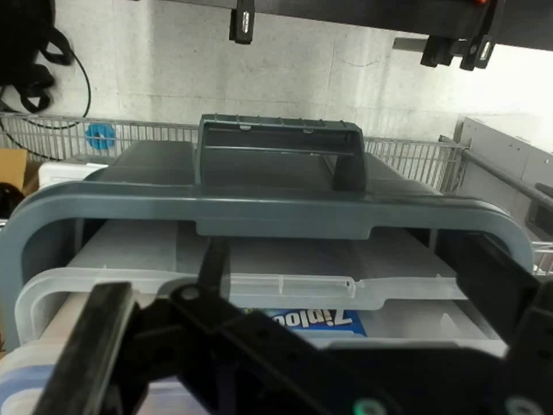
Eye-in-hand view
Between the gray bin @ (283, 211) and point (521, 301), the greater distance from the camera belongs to the gray bin @ (283, 211).
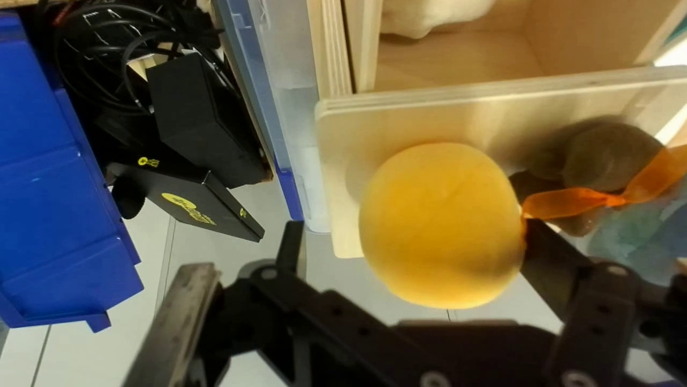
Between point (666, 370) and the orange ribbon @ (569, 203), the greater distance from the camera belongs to the orange ribbon @ (569, 203).
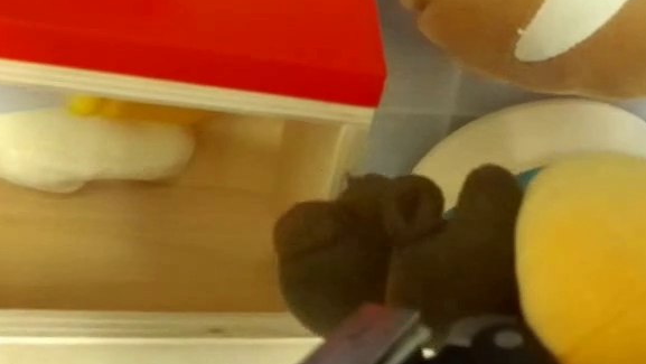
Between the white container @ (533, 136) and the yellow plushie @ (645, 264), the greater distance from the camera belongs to the white container.
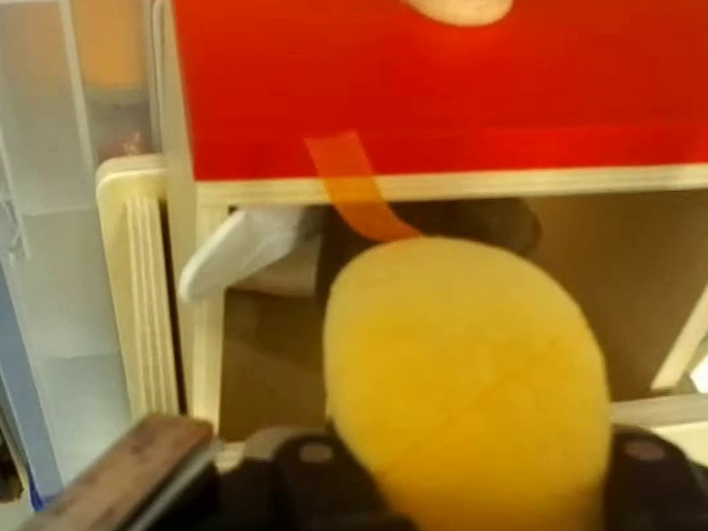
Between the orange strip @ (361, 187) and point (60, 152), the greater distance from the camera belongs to point (60, 152).
